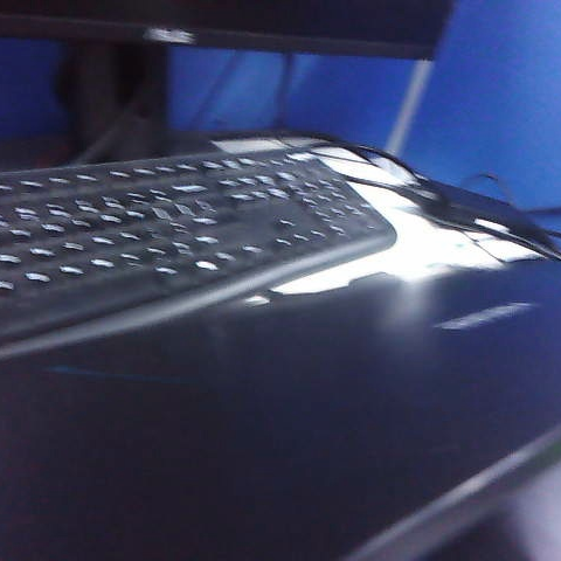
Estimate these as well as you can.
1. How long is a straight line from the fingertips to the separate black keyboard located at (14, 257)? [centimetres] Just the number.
27.1
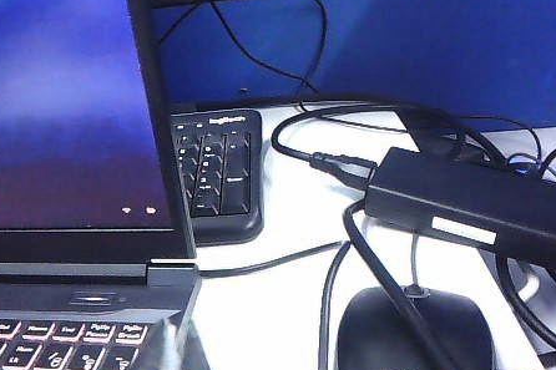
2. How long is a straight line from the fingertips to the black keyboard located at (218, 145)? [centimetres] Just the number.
33.4
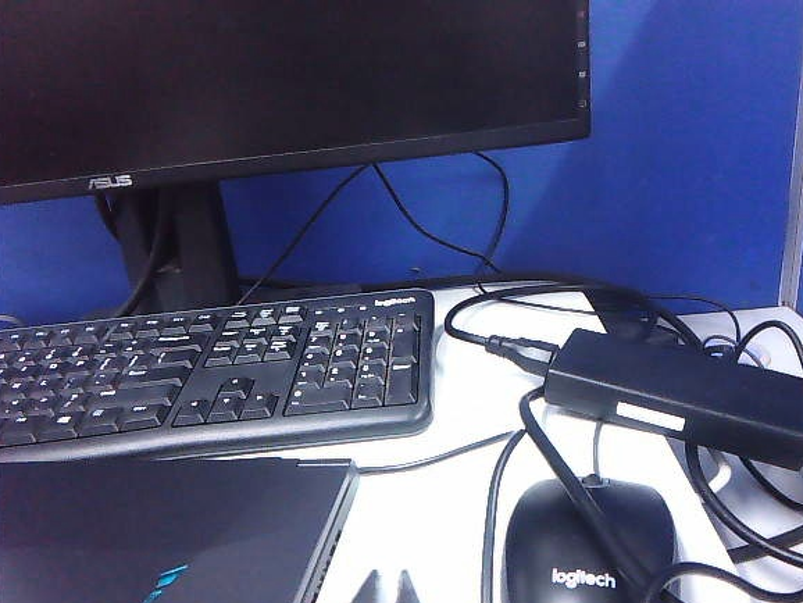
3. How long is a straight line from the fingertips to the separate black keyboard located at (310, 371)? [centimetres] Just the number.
30.3
